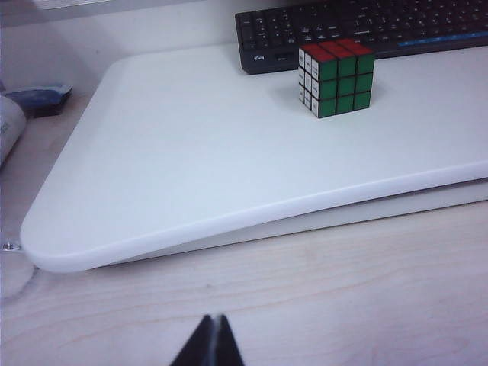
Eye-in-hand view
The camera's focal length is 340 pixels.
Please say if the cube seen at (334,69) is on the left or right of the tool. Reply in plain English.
Relative to the gripper, the cube seen at (334,69) is on the right.

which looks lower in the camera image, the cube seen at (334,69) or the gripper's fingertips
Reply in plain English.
In the camera image, the gripper's fingertips appear lower than the cube seen at (334,69).

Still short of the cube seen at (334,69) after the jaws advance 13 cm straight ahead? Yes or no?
yes

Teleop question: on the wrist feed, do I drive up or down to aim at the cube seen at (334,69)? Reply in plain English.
Seen from the hand camera, aiming at the cube seen at (334,69) calls for a shift up.

